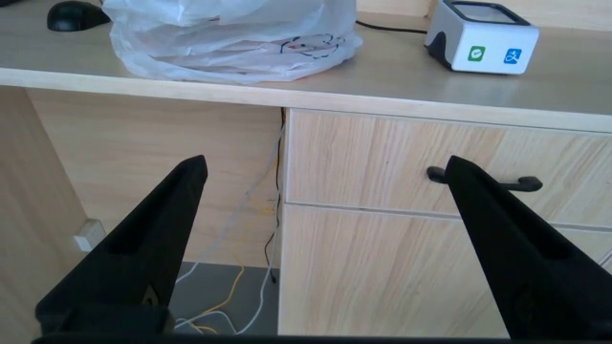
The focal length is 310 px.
depth of the light wood drawer fronts at <402, 172>
(in meters) Answer in a sentence.

The estimated depth of the light wood drawer fronts at <402, 172> from the camera is 0.368 m.

What distance separates the spot at pixel <382, 172> from the camera in meters? Answer in a sentence.

From the lens, the spot at pixel <382, 172> is about 0.369 m away.

Determine whether the spot at pixel <243, 305> is positioned at a distance of less than 0.7 m from the camera. Return a boolean.

false

How far into the scene is the spot at pixel <427, 19>, counting from the camera in meters? Answer in a sentence.

Relative to the camera, the spot at pixel <427, 19> sits at a depth of 0.674 m.

how much further back is the spot at pixel <72, 210> compared to the spot at pixel <423, 128>
(in meters) Answer in a sentence.

Depth-wise, the spot at pixel <72, 210> exceeds the spot at pixel <423, 128> by 0.680 m.

Camera-to-spot at pixel <150, 65> range in meters? Answer in a sentence.

The spot at pixel <150, 65> appears at a camera distance of 0.305 m.

